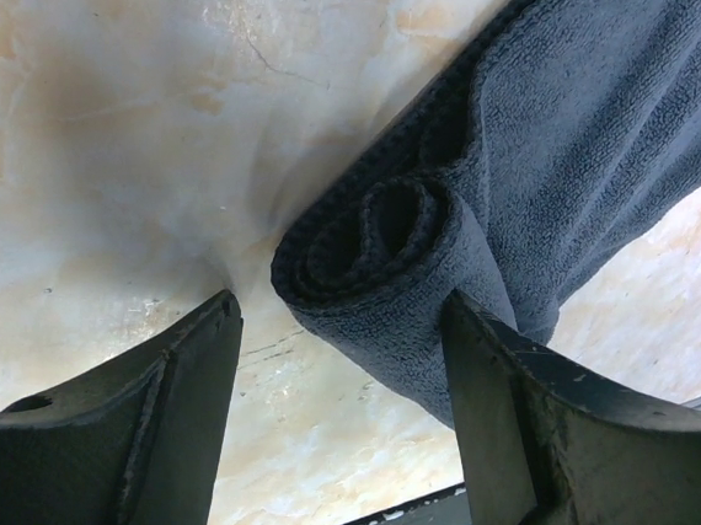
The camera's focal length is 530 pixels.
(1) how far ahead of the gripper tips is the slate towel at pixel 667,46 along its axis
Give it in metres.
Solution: Around 0.070 metres to go.
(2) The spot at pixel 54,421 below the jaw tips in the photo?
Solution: Yes.
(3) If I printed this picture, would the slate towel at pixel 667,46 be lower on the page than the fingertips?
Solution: No.
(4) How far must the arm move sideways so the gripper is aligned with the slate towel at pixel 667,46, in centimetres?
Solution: Around 10.3 centimetres right.
